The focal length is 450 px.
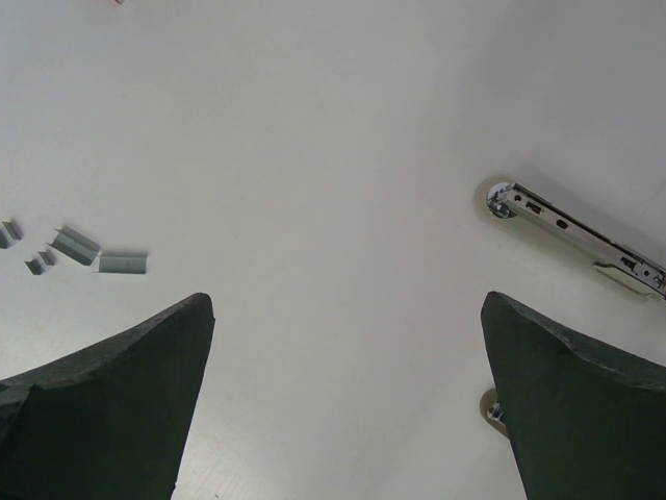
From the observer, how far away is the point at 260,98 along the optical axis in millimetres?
352

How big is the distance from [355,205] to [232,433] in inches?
7.60

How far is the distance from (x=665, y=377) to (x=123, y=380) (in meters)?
0.10

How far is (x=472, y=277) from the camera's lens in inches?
13.32

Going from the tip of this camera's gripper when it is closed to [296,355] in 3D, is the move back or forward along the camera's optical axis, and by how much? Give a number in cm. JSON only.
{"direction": "forward", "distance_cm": 18.7}

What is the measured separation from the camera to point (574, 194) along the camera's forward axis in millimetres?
341

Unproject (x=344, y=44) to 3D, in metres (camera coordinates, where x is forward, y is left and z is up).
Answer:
(0.354, -0.010, 0.163)

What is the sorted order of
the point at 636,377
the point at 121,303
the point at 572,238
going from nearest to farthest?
the point at 636,377 → the point at 572,238 → the point at 121,303

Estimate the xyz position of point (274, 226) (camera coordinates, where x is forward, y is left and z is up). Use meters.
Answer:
(0.344, 0.044, 0.018)

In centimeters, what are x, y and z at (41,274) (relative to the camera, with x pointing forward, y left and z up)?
(34.4, 21.9, -1.8)

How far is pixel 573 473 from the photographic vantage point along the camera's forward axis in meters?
0.09

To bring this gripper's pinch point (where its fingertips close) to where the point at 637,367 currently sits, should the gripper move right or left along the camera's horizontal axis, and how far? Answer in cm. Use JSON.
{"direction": "right", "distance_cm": 5.4}

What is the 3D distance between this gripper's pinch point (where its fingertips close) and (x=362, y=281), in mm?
191

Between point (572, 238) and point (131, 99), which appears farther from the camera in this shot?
point (131, 99)

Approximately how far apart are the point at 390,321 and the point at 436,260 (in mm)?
58

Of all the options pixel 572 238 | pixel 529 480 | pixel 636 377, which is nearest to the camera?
pixel 636 377

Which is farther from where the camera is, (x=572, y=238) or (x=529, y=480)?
(x=572, y=238)

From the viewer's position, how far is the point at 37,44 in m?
0.36

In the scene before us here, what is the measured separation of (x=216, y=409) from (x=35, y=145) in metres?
0.24

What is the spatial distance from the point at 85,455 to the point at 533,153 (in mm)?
351

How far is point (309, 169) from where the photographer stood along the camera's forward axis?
1.138 ft

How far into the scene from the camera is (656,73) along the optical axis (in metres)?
0.35

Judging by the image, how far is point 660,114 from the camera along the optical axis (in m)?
0.34

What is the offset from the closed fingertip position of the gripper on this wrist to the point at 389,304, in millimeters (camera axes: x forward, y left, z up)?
(189, -38, -24)

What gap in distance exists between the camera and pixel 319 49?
35.4cm

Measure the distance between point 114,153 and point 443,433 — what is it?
0.33 meters
